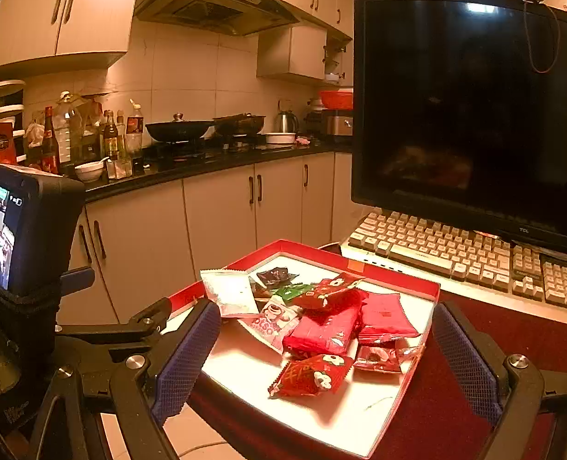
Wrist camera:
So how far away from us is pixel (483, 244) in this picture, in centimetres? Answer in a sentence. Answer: Pixel (483, 244) appears at a camera distance of 41.0 centimetres.
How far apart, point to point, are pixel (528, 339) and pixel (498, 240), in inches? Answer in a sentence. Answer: The straight-line distance between pixel (528, 339) and pixel (498, 240) is 8.7 inches.
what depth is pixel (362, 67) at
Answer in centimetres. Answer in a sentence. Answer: Pixel (362, 67) lies at roughly 45.5 centimetres from the camera.
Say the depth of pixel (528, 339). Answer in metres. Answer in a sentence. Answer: From the lens, pixel (528, 339) is about 0.235 metres away.
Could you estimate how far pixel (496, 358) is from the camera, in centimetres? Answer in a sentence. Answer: Looking through the camera, pixel (496, 358) is about 6.3 centimetres away.
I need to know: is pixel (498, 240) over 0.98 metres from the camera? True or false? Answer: False
